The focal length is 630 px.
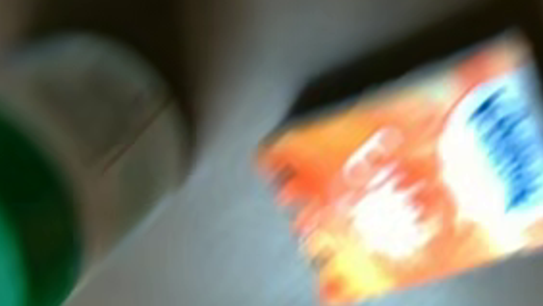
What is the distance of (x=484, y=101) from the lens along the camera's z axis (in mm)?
146

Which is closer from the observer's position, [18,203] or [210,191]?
[18,203]

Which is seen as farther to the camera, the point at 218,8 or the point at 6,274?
the point at 218,8

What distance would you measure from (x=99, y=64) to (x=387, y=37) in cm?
8.5

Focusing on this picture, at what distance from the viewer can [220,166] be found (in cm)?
20.1

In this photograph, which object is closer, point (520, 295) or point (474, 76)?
point (474, 76)

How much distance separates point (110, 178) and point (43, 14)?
0.209 feet

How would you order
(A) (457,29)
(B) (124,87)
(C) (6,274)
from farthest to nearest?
(B) (124,87) → (A) (457,29) → (C) (6,274)

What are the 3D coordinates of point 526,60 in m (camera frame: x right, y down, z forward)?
(0.069, -0.025, 0.164)

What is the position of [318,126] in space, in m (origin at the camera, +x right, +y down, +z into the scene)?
(0.012, -0.007, 0.162)

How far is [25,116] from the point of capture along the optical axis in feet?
0.507

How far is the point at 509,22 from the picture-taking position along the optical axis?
0.534 ft

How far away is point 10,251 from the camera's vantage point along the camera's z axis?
5.38 inches

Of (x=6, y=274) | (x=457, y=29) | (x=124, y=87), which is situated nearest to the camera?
(x=6, y=274)

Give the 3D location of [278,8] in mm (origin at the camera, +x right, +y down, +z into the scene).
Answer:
(2, -41, 179)

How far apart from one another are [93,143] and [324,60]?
6.8 cm

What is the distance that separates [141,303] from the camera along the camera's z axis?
230 millimetres

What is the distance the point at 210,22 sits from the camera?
18.6 cm

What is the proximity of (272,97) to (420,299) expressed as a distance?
8.0cm

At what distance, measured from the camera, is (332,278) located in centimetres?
17.4

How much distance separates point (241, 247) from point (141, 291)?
0.045m

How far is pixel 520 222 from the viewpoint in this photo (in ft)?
0.507

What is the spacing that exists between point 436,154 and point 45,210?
9.4 cm
